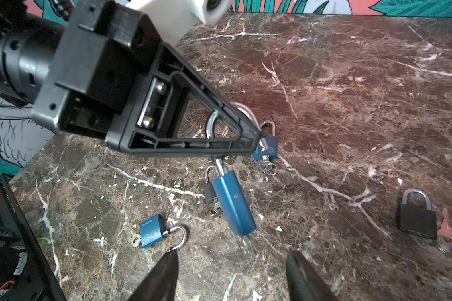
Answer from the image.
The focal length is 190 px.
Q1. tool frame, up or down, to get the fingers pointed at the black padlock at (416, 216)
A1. down

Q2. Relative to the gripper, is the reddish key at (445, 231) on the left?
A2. no

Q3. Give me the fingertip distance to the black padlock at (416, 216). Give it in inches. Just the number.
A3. 9.5

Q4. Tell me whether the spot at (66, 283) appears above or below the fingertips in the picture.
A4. below

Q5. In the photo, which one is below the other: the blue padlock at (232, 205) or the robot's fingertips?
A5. the robot's fingertips

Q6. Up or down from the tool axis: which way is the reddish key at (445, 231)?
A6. down

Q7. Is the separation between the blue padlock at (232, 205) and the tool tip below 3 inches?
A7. yes

